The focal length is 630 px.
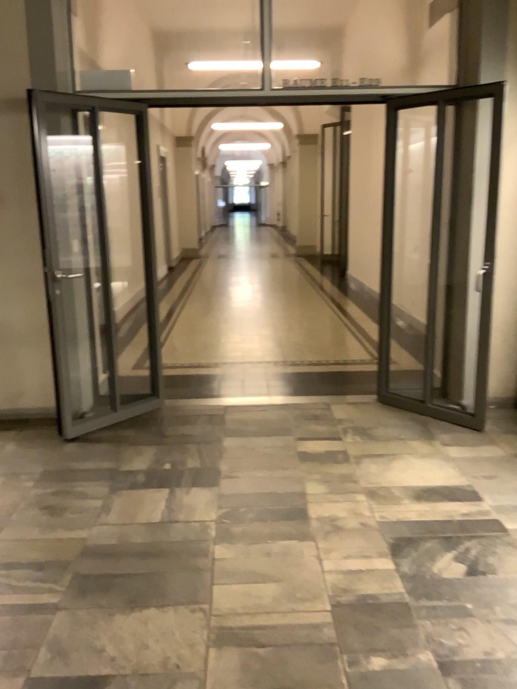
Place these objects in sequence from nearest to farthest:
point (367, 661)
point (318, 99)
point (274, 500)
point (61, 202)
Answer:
point (367, 661)
point (274, 500)
point (61, 202)
point (318, 99)

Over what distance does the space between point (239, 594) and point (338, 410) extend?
6.96ft

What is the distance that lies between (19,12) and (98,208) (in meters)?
1.28

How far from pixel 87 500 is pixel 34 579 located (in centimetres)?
65

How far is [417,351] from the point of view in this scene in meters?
4.88

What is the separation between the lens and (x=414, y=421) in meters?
4.18

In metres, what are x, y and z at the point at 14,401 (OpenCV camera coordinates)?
(-1.70, 0.39, 4.37)

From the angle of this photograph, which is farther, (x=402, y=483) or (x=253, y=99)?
(x=253, y=99)

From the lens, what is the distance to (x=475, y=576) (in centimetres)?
253

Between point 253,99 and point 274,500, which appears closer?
point 274,500

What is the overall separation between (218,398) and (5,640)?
8.39 feet

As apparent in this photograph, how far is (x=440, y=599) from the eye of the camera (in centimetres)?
239

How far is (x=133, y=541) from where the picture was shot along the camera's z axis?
2.80m

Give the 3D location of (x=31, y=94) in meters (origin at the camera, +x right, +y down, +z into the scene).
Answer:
(-1.34, -1.48, 3.68)

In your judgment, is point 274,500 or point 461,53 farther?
point 461,53

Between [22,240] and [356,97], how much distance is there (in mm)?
2430

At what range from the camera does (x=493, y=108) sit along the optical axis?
399 centimetres

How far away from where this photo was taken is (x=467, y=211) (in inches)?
164

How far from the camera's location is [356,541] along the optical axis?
278 centimetres

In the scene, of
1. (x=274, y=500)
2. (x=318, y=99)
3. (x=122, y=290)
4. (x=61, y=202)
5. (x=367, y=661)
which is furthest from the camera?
(x=122, y=290)

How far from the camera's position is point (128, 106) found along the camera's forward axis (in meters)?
4.01

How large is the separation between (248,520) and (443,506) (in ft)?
3.13

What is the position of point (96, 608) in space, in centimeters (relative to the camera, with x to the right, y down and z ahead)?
(-61, 99, 238)
